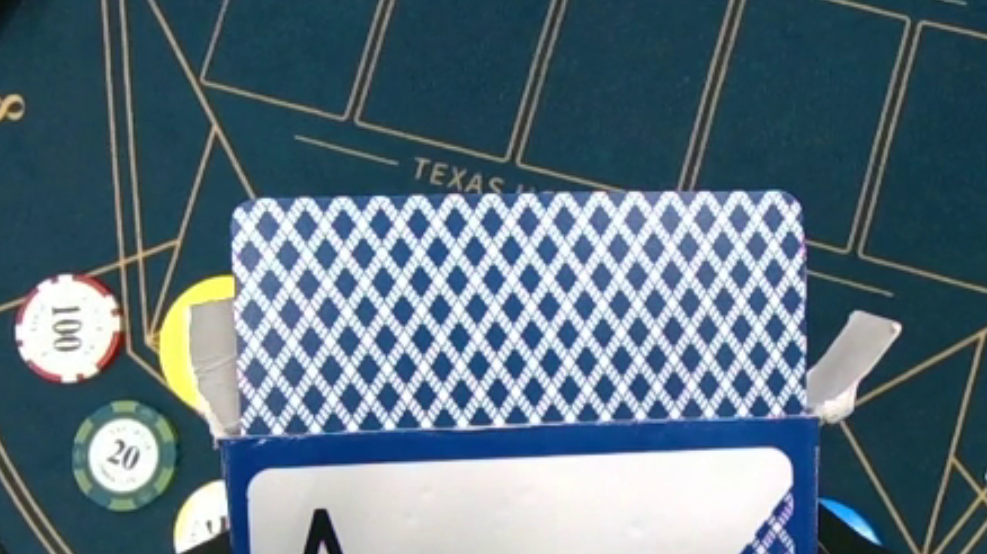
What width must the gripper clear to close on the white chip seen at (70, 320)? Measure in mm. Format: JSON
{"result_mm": 40}
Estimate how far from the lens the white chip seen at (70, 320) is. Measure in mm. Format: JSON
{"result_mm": 325}
